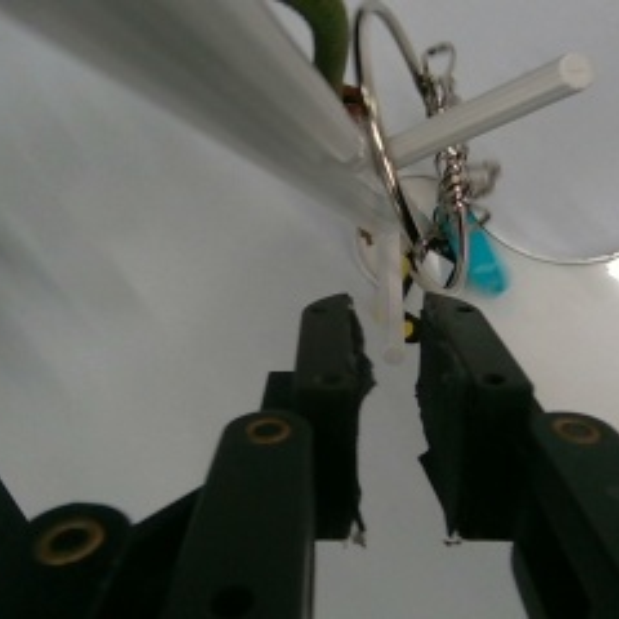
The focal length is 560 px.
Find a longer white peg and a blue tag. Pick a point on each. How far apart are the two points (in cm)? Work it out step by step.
Longer white peg: at (496, 99), depth: about 11.0 cm
Blue tag: at (486, 264), depth: about 24.1 cm
Difference in the image plane: about 3.9 cm
Depth difference = 24.1 - 11.0 = 13.1 cm
Distance = sqrt(difference in the image plane^2 + depth difference^2) = sqrt(3.9^2 + 13.1^2) = 13.7 cm
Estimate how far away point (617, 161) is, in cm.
24.4
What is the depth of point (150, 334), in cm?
31.3
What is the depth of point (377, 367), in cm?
27.6
